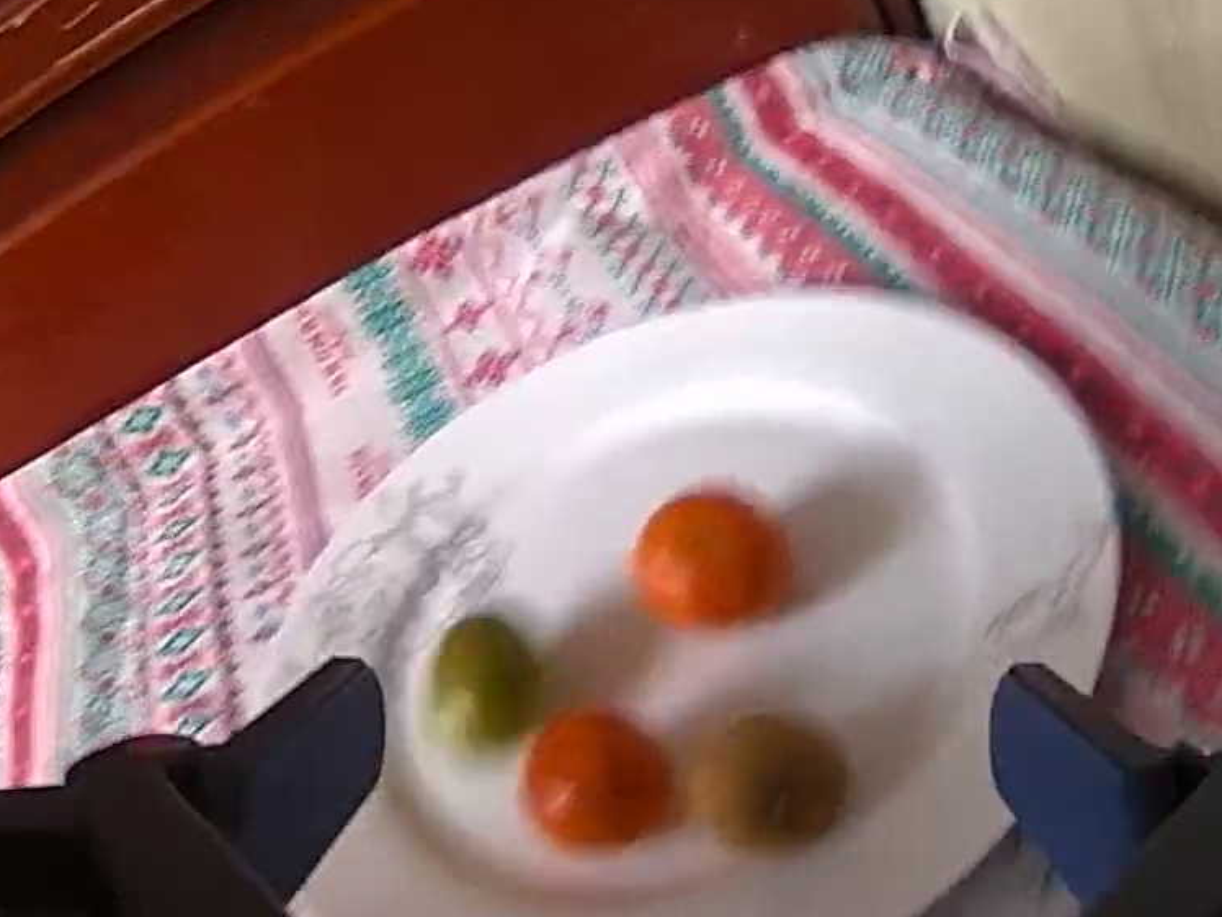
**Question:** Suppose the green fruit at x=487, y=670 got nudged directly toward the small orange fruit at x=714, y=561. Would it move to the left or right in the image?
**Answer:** right

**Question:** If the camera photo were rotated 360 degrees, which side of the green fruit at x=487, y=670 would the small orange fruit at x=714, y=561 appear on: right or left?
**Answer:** right

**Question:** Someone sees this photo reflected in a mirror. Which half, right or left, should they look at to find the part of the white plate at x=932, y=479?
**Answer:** left

